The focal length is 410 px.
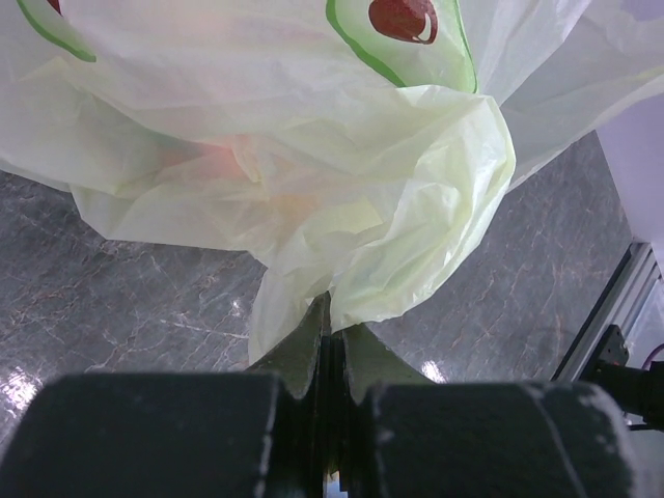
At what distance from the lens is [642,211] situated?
70.5 centimetres

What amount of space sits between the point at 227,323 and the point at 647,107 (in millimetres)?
683

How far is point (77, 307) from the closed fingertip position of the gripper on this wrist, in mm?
195

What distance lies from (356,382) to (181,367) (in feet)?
0.818

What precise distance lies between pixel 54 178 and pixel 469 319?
402mm

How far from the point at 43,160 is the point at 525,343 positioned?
0.525 metres

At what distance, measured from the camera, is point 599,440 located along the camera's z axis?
0.032m

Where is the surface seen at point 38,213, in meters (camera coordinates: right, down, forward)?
(-0.183, -0.023, 0.246)

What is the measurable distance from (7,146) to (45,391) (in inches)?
10.41

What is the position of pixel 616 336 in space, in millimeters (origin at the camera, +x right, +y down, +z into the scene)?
(438, 136, 633)

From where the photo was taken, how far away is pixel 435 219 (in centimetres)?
10.9

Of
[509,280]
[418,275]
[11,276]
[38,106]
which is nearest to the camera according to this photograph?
[418,275]

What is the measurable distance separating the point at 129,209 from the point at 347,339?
22.4 cm

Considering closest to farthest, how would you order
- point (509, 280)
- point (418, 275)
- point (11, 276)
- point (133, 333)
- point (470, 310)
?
point (418, 275)
point (11, 276)
point (133, 333)
point (470, 310)
point (509, 280)

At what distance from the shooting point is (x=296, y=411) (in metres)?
0.047

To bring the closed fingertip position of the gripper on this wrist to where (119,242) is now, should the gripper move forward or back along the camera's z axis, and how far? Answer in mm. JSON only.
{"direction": "forward", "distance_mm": 120}

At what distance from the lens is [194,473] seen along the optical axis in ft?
0.100

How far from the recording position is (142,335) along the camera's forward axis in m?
0.274

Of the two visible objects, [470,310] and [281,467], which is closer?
[281,467]

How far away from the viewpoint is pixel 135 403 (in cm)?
3.4

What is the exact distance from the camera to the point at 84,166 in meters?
0.247

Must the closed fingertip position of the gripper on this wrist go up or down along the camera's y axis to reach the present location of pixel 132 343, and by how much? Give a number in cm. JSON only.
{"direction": "down", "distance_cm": 4.4}

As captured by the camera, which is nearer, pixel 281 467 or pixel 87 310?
pixel 281 467

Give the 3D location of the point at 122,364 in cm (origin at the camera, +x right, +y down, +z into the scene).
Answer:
(-14.2, 7.6, 26.7)

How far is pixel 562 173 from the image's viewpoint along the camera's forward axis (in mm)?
582

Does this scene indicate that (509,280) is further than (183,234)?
Yes

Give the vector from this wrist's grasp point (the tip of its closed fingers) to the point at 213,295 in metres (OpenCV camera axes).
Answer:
(-0.091, 0.015, 0.152)
